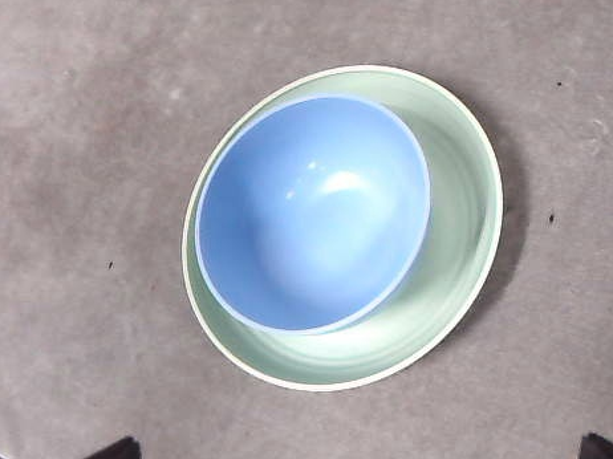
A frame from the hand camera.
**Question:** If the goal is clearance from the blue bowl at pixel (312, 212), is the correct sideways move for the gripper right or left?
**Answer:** right

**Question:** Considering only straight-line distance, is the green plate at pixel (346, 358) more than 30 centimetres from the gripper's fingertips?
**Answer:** no

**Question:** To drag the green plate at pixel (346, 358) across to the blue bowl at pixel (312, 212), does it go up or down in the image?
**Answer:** up

